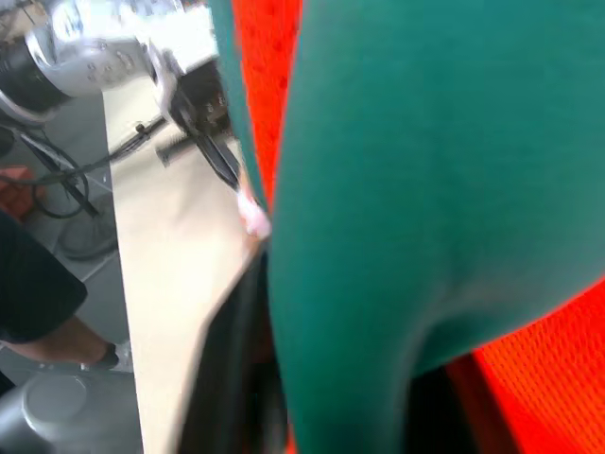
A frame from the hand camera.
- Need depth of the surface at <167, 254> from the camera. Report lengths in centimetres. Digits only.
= 29.9
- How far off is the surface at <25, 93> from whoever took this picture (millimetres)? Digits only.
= 290
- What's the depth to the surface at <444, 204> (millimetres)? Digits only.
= 52
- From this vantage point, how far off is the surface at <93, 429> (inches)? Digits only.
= 13.6
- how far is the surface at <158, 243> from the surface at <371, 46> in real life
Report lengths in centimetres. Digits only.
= 29.6
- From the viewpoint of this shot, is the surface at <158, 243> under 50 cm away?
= Yes.
